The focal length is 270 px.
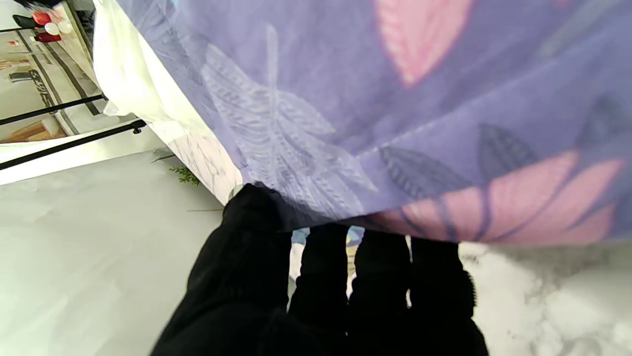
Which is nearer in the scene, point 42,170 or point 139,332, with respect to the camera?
point 139,332

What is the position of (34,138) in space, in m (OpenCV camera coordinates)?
(-1.144, -0.210, 1.101)

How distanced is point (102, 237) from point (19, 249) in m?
0.131

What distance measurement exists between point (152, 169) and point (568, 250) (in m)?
0.854

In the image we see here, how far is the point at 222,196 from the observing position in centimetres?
56.4

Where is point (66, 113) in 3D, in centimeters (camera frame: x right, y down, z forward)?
(-105.9, -32.6, 115.7)

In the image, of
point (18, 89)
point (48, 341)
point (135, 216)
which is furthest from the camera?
point (18, 89)

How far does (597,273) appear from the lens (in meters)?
0.139

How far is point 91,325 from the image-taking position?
391 millimetres

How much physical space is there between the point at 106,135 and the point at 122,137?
0.044 meters

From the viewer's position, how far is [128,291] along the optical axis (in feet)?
1.448

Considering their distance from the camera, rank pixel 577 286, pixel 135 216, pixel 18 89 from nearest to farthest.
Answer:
pixel 577 286
pixel 135 216
pixel 18 89

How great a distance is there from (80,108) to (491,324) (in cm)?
158.8

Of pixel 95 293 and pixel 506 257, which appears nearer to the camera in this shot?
pixel 506 257

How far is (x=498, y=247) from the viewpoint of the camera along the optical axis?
174 millimetres

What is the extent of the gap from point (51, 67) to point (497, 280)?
85.12 inches

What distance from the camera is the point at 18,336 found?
1.198 ft

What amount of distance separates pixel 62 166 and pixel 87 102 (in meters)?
0.580

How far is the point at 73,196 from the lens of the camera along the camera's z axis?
625 millimetres

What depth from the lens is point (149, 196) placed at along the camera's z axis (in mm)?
655

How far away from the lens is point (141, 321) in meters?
0.411

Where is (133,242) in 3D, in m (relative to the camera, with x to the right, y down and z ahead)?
(-0.345, 0.103, 0.523)
